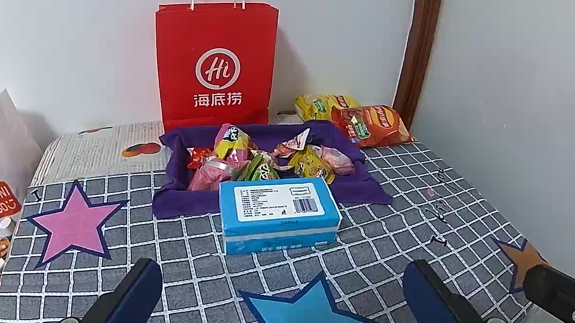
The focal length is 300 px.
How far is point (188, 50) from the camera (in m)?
0.494
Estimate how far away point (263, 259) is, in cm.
39.4
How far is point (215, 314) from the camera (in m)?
0.317
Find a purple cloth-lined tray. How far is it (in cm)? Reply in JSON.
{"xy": [174, 200], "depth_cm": 42.7}
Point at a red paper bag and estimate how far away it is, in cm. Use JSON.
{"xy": [215, 51], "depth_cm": 51.1}
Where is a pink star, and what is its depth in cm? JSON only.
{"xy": [72, 226], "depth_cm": 38.3}
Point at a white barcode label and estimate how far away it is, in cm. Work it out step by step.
Pixel: (258, 202)
Edges: (235, 203), (319, 199)
Apparent size = √((319 − 235)² + (203 − 199)²) = 84 px
Physical size ≈ 11.4 cm
Distance from the camera = focal length × physical size / apparent size = 300 × 11.4 / 84 = 40.7 cm
